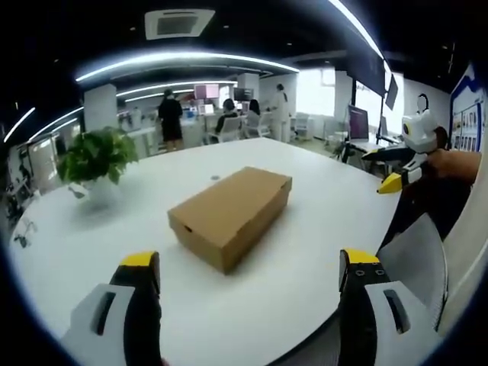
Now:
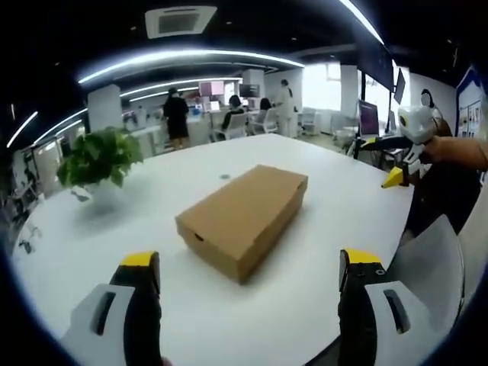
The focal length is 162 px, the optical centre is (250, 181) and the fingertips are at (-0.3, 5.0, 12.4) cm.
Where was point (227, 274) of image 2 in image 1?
[213, 264]
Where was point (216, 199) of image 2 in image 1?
[206, 196]
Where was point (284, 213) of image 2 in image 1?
[267, 210]
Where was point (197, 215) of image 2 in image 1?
[187, 210]
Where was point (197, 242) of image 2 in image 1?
[187, 234]
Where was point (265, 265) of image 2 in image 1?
[250, 258]
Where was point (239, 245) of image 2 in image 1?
[224, 236]
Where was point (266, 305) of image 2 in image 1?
[250, 295]
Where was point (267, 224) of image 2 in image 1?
[250, 218]
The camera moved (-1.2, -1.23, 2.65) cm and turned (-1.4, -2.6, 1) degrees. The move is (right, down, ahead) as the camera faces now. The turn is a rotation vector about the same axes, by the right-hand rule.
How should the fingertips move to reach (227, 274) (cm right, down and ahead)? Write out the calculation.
In image 1: (213, 264)
Lens distortion: too large to triangulate
Depth by eye ~ 24.9 cm
Right of the camera ~ -4.0 cm
Down from the camera ~ 16.2 cm
Offset = (right, down, depth) - fingertips = (-4.0, 16.2, 24.9) - (-0.3, 5.0, 12.4) = (-3.7, 11.2, 12.5) cm
Would closing now pinch that exact spot? no
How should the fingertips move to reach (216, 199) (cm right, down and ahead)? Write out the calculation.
In image 1: (206, 196)
Lens distortion: small
With the camera's turn undone = (206, 196) rotated by (1.4, 2.6, -1) degrees = (214, 193)
Parallax in y = 193 - 199 = -6 px, too small to triangulate
Depth by eye ~ 32.8 cm
Right of the camera = (x - centre x) * depth / focal length = (216 - 250) * 32.8 / 162 = -6.9 cm
Down from the camera = (y - centre y) * depth / focal length = (199 - 181) * 32.8 / 162 = 3.6 cm
Offset = (right, down, depth) - fingertips = (-6.9, 3.6, 32.8) - (-0.3, 5.0, 12.4) = (-6.6, -1.4, 20.4) cm
Would closing now pinch that exact spot? no
